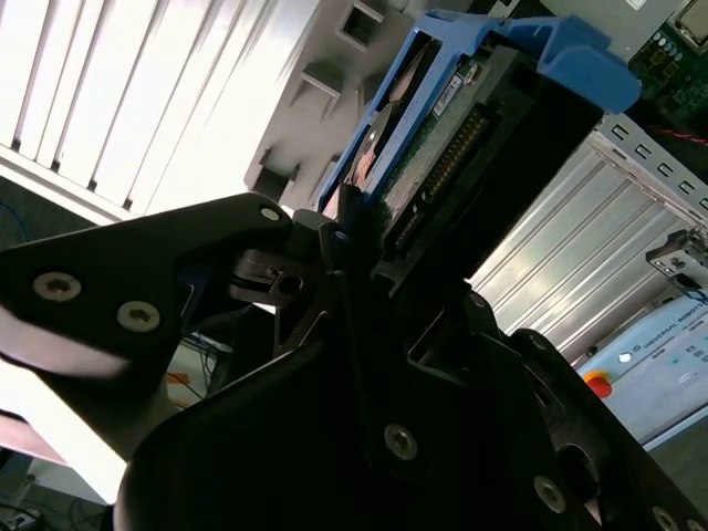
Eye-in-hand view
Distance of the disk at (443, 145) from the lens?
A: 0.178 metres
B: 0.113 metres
B
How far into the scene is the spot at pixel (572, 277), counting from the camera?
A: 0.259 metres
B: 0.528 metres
B
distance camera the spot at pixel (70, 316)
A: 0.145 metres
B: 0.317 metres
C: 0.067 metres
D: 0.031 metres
C
